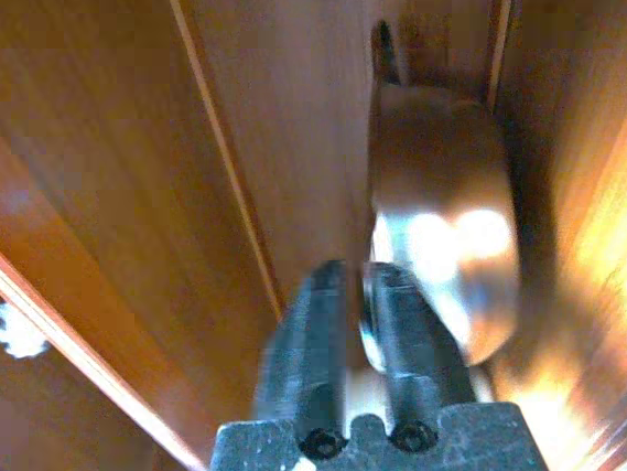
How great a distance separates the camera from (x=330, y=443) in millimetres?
69

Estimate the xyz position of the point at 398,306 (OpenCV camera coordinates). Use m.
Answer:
(0.020, 0.017, 0.102)

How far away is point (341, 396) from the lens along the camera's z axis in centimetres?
7.9

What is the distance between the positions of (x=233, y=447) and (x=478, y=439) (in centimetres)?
3.8

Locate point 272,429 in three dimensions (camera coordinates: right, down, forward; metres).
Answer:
(-0.007, 0.032, 0.070)

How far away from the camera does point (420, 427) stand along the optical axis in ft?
0.234

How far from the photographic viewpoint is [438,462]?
2.43 inches

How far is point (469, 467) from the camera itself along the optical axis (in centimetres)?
6.1

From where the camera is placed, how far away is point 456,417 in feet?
0.221

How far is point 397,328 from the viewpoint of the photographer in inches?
3.72

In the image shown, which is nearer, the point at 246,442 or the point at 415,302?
the point at 246,442

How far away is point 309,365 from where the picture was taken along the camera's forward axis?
8.6cm

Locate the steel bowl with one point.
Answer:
(444, 255)
